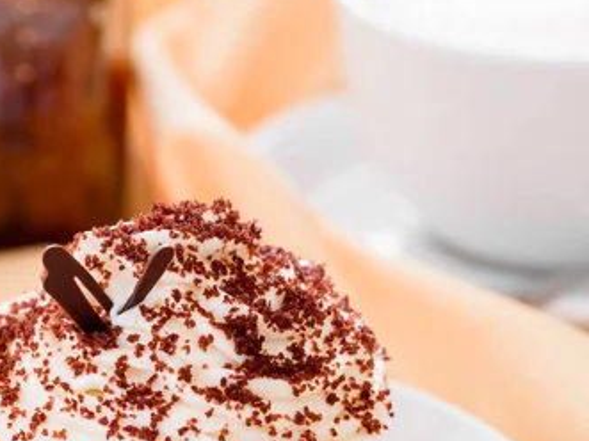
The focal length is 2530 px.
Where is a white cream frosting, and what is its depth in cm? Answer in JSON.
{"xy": [187, 360], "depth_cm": 44.4}
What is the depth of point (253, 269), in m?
0.464
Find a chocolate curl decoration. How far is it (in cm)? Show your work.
Location: (80, 280)
Edge pixels: (43, 288), (157, 281)
Size in the image = sqrt((157 - 43)^2 + (288 - 281)^2) = 114 px
Physical size ≈ 2.0 cm
Depth = focal length * physical size / size in the image = 2530 * 2.0 / 114 = 44.4 cm
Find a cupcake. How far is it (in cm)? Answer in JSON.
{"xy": [180, 440], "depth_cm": 43.5}
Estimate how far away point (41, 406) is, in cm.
44.5
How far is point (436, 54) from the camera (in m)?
0.565
